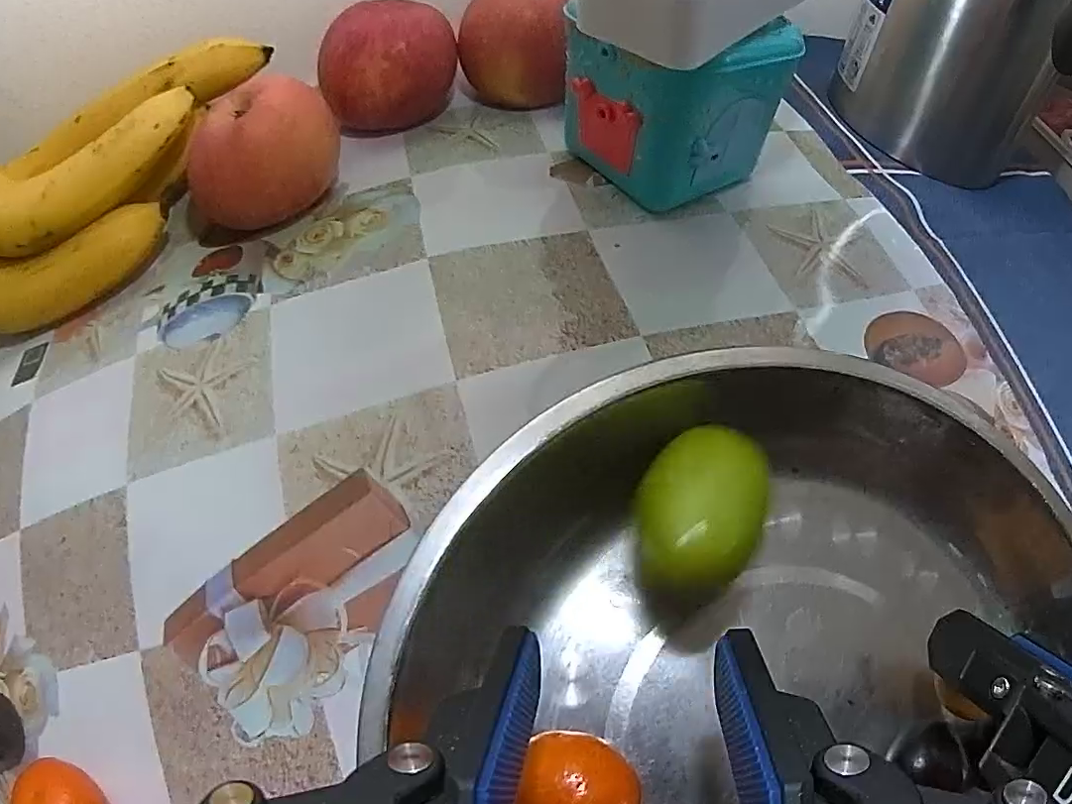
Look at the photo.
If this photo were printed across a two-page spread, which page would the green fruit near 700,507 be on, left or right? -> right
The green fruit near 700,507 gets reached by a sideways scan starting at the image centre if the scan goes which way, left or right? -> right
